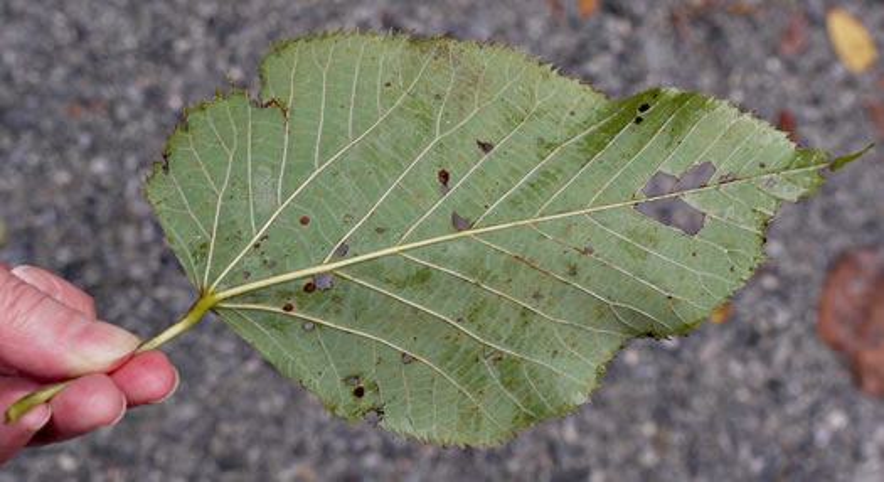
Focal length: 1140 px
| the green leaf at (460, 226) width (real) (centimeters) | 8.1 |
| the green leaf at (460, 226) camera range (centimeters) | 23.1 |
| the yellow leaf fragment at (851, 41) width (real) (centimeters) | 1.5 |
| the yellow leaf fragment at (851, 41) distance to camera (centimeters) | 46.1 |
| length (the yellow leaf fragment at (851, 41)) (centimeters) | 2.7 |
